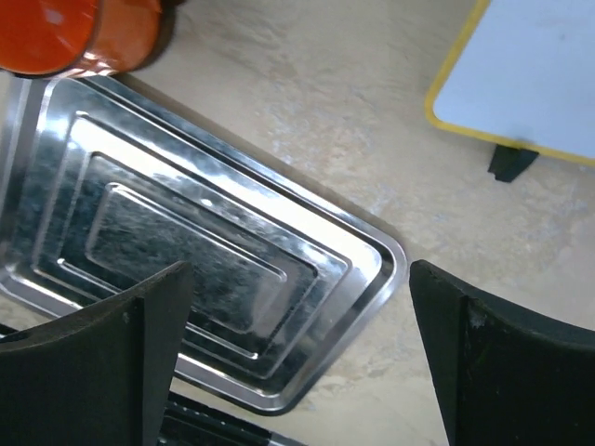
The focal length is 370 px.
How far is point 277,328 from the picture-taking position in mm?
367

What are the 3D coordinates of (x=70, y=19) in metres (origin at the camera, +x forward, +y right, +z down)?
(0.180, -0.116, -0.104)

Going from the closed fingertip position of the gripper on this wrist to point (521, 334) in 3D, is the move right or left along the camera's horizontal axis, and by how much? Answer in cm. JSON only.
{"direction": "right", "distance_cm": 4.6}

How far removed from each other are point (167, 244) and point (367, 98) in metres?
0.215

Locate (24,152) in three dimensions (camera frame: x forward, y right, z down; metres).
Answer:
(0.303, -0.235, -0.063)

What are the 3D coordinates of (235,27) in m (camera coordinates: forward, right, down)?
(0.257, -0.048, -0.143)

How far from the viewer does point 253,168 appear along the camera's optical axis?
0.289 meters

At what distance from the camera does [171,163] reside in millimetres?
302

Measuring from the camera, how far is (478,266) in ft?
1.061

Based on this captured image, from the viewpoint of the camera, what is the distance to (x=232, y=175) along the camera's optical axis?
30.2 cm

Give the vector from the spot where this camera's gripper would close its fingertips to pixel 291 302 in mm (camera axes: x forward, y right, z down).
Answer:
(203, -11, 56)

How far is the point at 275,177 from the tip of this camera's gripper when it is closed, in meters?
0.156

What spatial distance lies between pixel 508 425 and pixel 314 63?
248 mm

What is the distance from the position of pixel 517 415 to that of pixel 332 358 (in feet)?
1.011

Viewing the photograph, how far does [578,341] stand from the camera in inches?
2.62

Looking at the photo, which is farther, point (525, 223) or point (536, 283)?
point (536, 283)

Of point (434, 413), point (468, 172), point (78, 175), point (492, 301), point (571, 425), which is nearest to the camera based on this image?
point (571, 425)

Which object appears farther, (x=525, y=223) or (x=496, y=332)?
(x=525, y=223)

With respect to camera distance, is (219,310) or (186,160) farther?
(219,310)

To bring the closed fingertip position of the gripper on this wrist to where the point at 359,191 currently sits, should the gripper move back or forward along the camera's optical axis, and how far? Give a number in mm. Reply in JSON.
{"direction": "forward", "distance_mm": 153}

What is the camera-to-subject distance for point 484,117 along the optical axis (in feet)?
0.779

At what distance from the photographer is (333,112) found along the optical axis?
27.8cm

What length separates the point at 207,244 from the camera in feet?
1.089

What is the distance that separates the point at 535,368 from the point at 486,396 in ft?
0.077

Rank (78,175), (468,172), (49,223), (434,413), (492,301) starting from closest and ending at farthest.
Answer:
(492,301) < (468,172) < (78,175) < (49,223) < (434,413)

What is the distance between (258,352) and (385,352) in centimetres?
13.1

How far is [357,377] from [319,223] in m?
0.185
